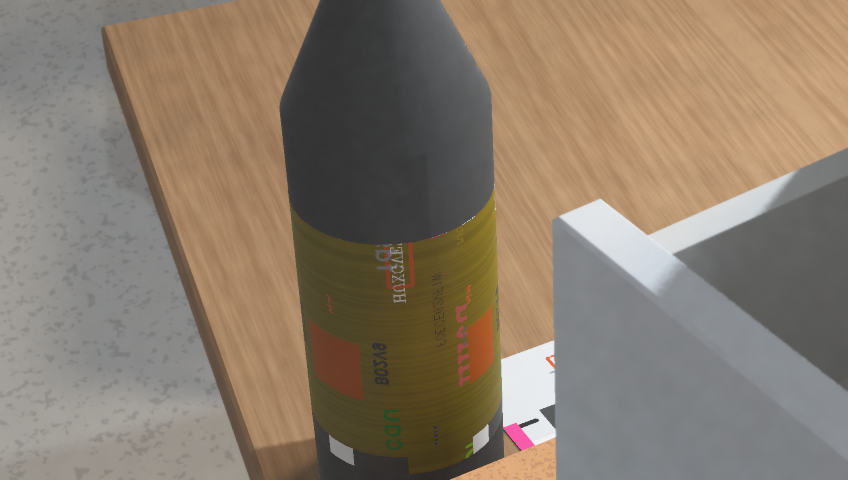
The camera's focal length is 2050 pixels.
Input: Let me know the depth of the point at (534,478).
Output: Around 75.7 cm
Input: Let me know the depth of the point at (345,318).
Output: Around 75.0 cm
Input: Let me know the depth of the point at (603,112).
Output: Around 106.1 cm
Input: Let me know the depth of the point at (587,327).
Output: Around 41.3 cm
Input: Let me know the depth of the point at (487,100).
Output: Around 72.7 cm
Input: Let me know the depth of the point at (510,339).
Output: Around 91.6 cm
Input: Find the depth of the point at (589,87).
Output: Around 108.1 cm
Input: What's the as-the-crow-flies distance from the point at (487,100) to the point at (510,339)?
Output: Around 21.2 cm
